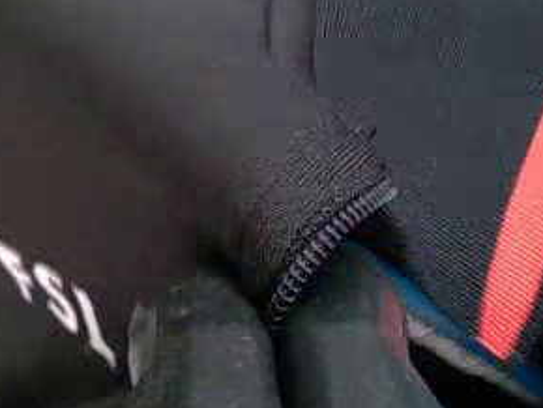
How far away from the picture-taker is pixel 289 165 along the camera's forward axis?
0.301 ft

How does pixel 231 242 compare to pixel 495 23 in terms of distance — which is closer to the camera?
pixel 231 242

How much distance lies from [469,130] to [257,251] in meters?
0.053

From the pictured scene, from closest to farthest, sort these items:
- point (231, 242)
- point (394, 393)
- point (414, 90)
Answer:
point (394, 393) → point (231, 242) → point (414, 90)

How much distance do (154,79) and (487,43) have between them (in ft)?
0.180

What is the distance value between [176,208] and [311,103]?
24 mm

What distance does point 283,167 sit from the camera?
0.300 feet

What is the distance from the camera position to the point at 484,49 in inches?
5.03

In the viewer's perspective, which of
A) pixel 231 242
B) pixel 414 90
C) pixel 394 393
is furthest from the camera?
pixel 414 90

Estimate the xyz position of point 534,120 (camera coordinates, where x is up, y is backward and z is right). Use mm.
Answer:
(13, -128, 43)

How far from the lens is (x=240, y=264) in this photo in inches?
3.39

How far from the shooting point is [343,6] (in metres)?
0.129

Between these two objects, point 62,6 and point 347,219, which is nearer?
point 347,219

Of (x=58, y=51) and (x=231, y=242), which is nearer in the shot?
(x=231, y=242)

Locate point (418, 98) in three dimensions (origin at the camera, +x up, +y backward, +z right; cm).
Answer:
(1.6, -12.2, 2.3)

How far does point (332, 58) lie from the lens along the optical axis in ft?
0.406

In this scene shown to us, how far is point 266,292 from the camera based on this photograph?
3.17 inches

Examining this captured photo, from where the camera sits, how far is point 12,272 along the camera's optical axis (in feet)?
0.637

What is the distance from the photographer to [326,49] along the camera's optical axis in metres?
0.125

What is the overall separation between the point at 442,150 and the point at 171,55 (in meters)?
0.045

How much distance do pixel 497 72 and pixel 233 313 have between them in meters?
0.073

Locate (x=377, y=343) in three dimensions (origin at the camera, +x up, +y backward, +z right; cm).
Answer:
(-1.3, -7.1, 1.0)
